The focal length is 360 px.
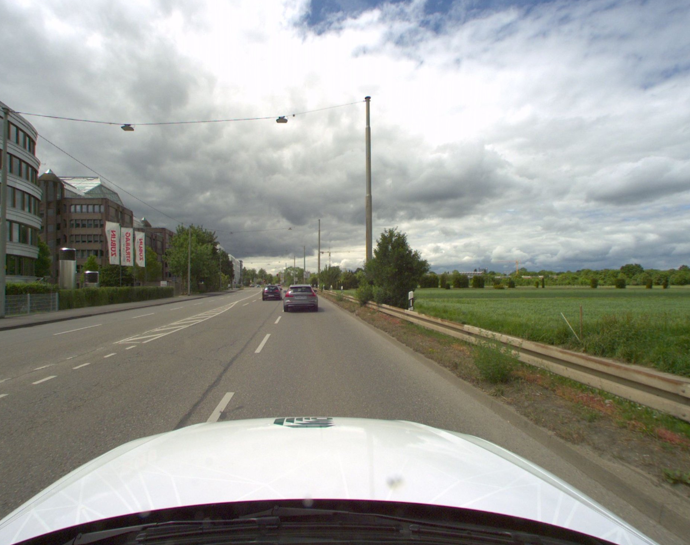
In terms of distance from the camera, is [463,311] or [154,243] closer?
[463,311]

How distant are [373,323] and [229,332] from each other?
4.65 metres

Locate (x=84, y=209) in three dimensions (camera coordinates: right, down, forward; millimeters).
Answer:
(-51637, -12363, 65457)

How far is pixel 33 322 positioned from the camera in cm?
1418

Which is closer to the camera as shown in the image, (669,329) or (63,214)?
(669,329)

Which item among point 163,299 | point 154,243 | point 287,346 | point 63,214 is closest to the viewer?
point 287,346

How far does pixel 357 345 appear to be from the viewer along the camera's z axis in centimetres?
870

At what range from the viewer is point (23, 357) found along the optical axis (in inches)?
282

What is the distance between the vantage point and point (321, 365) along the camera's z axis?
664 cm

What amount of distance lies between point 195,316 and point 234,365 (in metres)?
11.4

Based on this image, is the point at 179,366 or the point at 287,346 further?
the point at 287,346

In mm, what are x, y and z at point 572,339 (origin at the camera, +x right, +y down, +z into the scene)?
(7899, 2370, 13892)

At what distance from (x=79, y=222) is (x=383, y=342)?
78480mm

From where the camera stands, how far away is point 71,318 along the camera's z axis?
54.8ft

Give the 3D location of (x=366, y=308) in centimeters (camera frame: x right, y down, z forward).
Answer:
(83, 161, 1622)

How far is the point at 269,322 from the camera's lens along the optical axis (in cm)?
1371

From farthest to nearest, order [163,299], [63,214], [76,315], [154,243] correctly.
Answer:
1. [154,243]
2. [63,214]
3. [163,299]
4. [76,315]

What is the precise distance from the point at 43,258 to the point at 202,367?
56.6m

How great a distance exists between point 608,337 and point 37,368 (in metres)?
15.7

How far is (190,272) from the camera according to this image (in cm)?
5309

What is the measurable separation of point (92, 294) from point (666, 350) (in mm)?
30814

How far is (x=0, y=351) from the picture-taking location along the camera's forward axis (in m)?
7.98

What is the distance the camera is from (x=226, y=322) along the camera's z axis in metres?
13.8
